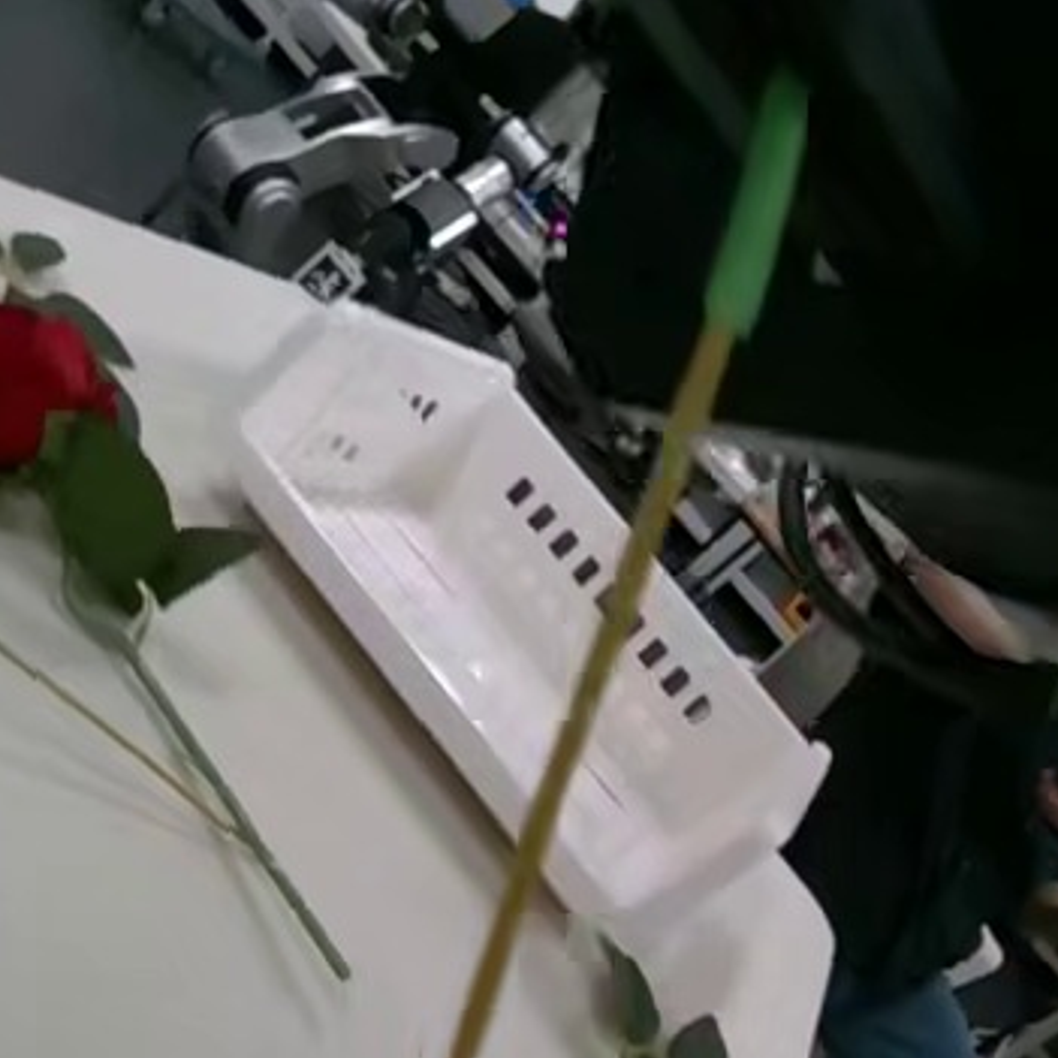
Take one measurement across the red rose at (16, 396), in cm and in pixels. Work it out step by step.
True size ≈ 6.2 cm
Edges: (16, 305), (16, 468)
Size in pixels = 468 − 305 = 163 px
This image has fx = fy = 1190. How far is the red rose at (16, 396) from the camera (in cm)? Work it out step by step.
Depth = focal length × true size / size in pixels = 1190 × 6.2 / 163 = 45.3 cm
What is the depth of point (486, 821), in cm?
62.8
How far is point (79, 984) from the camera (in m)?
0.35
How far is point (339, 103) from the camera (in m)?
2.04
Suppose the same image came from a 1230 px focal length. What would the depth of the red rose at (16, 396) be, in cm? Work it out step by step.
Depth = focal length × true size / size in pixels = 1230 × 6.2 / 163 = 46.8 cm
